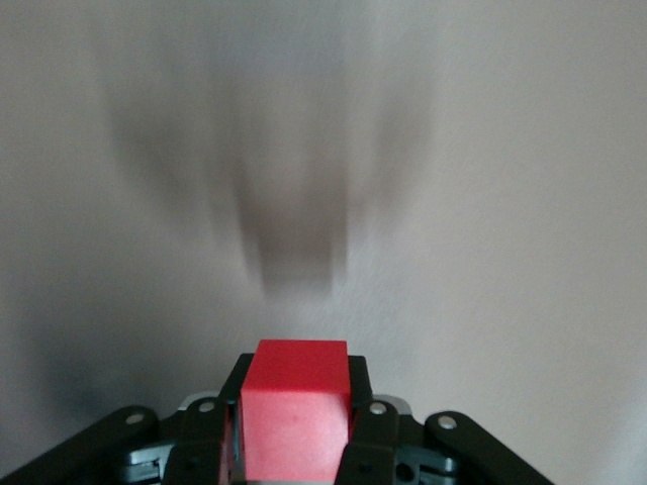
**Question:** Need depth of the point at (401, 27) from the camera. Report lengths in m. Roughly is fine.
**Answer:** About 0.16m.

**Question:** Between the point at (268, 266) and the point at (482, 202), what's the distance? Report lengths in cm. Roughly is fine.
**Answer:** I get 11cm.

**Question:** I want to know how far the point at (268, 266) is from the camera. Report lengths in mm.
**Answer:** 206mm from the camera.

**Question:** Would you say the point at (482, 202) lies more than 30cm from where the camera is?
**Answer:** No

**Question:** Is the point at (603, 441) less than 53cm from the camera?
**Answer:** Yes

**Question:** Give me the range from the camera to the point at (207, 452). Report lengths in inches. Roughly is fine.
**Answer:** Close to 4in.

